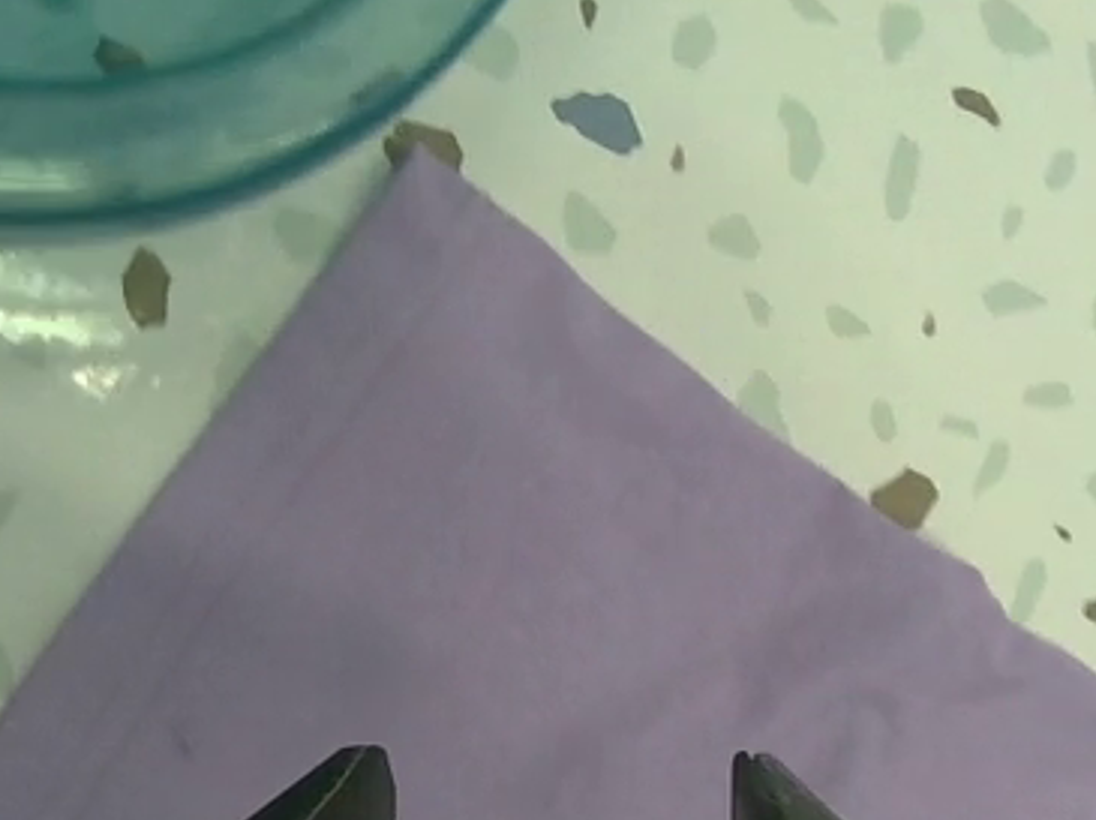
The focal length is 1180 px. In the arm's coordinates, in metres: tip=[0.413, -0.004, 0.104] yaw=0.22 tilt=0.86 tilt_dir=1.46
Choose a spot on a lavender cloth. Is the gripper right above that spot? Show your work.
Lavender cloth: at (472, 536)
Where the gripper would land: (408, 684)
Error right in the image ≈ 0.013 m
Error up in the image ≈ 0.030 m
Image right, in the arm's axes = (cos(yaw), sin(yaw)) = (cos(0.22), sin(0.22)) = (0.976, 0.218)
Image up, in the arm's axes = (-sin(yaw), cos(yaw)) = (-0.218, 0.976)
Move = error right · image right + error up · image up = 0.013 · (0.976, 0.218) + 0.030 · (-0.218, 0.976) = (0.006, 0.032) m
Goal = tip + move = (0.413, -0.004) + (0.006, 0.032) = (0.419, 0.028) m
Length of the move = √(0.006² + 0.032²) = 0.033 m
Lined up (within 0.02 m)? 0.033 ≥ 0.02, so no
